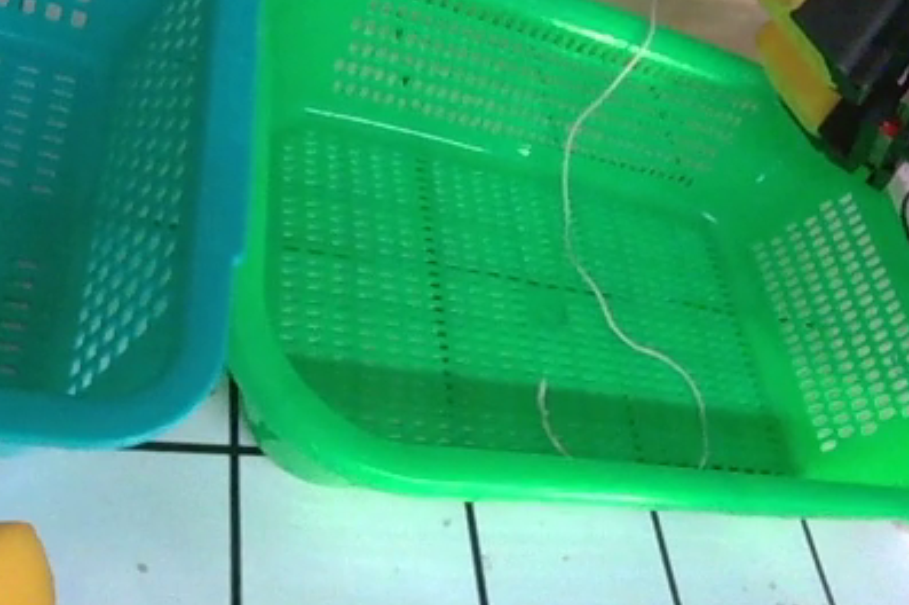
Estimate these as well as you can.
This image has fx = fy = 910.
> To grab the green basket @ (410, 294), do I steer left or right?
left
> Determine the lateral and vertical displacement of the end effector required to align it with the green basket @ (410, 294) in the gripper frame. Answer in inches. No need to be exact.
1 inch left / 6 inches down
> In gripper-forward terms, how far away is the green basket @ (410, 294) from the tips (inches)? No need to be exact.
12 inches
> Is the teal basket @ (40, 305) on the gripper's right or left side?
left
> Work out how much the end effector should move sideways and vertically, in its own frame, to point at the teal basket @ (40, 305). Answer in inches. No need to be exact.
7 inches left; 4 inches down
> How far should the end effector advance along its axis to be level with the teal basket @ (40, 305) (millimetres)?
223 millimetres
